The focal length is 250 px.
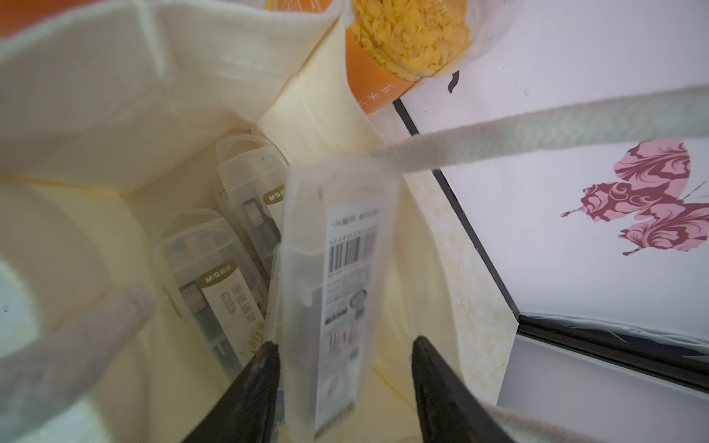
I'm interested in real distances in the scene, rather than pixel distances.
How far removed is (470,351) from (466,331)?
0.034 meters

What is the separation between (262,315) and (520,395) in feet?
1.830

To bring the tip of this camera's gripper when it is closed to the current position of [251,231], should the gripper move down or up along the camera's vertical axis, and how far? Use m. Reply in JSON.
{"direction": "up", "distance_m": 0.040}

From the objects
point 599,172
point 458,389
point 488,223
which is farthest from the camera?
point 488,223

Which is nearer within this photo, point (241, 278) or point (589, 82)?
point (241, 278)

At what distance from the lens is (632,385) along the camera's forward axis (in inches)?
15.66

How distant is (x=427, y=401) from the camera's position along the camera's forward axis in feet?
0.278

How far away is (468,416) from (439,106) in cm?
35.2

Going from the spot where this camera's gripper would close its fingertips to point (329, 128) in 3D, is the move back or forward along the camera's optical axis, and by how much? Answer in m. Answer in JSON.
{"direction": "forward", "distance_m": 0.017}

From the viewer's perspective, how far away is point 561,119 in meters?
0.060

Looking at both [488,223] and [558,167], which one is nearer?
[558,167]

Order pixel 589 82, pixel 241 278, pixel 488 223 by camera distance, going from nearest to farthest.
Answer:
pixel 241 278
pixel 589 82
pixel 488 223

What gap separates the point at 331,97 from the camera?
100 mm

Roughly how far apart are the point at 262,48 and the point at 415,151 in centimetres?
6.5

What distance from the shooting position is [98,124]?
0.081 m

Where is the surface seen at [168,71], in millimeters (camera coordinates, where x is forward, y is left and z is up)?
(83, 59, 44)

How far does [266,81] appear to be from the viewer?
11.2cm

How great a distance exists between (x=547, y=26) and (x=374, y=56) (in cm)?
20.9

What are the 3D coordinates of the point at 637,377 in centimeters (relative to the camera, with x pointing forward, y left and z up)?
(40.0, -46.9, -24.5)

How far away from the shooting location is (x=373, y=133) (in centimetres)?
9.5

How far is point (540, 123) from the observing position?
0.062 meters

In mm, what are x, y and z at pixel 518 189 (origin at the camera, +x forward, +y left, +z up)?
(367, -255, 33)

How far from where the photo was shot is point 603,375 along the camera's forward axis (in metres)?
0.424

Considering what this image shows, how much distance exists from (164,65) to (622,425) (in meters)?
0.658

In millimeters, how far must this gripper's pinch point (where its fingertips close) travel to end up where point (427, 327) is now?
56

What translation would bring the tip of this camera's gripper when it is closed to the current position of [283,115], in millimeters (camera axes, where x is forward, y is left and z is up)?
(37, 34, 99)
